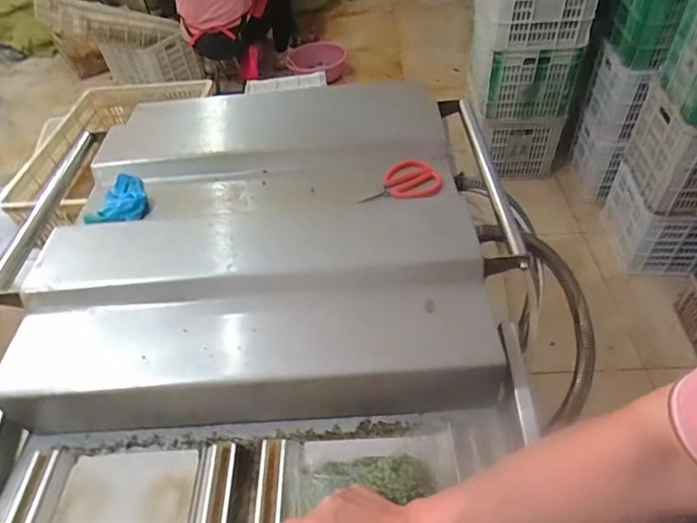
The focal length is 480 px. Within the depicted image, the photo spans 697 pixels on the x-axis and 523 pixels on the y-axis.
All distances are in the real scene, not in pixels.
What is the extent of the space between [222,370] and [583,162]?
5.990 feet

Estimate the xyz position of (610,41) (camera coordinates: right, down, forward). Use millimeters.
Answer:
(901, -757, 1645)

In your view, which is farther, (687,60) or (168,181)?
(687,60)

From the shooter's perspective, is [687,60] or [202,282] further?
[687,60]

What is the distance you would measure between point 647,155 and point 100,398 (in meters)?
1.657

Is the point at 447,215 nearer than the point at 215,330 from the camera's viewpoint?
No

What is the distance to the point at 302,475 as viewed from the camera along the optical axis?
0.521 m

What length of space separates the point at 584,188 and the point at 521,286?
5.002 ft

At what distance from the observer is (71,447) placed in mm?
626

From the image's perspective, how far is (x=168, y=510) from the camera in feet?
1.798

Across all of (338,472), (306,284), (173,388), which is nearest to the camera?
(338,472)

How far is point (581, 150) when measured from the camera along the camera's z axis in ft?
6.323

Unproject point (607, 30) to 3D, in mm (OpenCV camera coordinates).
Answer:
(896, -797, 1652)

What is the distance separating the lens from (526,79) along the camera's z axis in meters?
1.779

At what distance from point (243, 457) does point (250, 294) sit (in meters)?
0.203

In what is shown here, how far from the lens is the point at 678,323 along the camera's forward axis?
4.988 feet

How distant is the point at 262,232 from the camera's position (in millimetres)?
682

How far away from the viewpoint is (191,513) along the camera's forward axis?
546 mm

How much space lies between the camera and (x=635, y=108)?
168.8 centimetres

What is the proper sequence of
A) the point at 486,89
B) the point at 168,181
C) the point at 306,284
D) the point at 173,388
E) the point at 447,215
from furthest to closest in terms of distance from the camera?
the point at 486,89 > the point at 168,181 > the point at 447,215 > the point at 306,284 > the point at 173,388

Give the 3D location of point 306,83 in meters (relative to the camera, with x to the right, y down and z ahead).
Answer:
(-0.158, -0.663, 1.783)

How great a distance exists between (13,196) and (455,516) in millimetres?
1418

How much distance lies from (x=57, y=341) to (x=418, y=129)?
2.104 ft
